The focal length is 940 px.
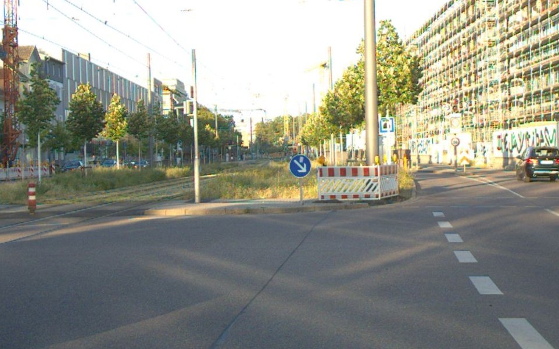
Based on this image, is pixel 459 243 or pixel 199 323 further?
pixel 459 243

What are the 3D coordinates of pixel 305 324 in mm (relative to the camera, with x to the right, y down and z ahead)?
(236, 1296, 8535)

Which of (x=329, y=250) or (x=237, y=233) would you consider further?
(x=237, y=233)

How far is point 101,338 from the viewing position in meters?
7.91

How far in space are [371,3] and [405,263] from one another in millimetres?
16264

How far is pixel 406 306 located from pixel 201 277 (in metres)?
3.36

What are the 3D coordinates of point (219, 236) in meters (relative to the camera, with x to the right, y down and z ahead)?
(-1.12, 1.10, 17.52)

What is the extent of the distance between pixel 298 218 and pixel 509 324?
45.1 ft

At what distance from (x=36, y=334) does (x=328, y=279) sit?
433cm

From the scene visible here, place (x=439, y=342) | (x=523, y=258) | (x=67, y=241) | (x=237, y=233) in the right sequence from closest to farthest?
(x=439, y=342)
(x=523, y=258)
(x=67, y=241)
(x=237, y=233)

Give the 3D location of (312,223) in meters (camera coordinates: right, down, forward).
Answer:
(0.73, 1.02, 20.60)

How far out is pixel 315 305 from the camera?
31.0ft

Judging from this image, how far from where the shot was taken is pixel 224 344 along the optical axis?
309 inches

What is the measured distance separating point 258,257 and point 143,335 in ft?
19.5

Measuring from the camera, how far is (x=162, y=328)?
8293 mm

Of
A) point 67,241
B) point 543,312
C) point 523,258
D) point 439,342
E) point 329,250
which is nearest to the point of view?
point 439,342

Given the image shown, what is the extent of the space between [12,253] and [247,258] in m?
3.92

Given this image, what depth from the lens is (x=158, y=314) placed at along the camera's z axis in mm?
9020

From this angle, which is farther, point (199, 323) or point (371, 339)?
point (199, 323)

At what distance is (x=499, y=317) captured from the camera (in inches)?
339

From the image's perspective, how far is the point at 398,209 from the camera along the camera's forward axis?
79.8 ft

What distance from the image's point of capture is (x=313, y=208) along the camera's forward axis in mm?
24902

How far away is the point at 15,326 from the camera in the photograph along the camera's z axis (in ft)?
27.9
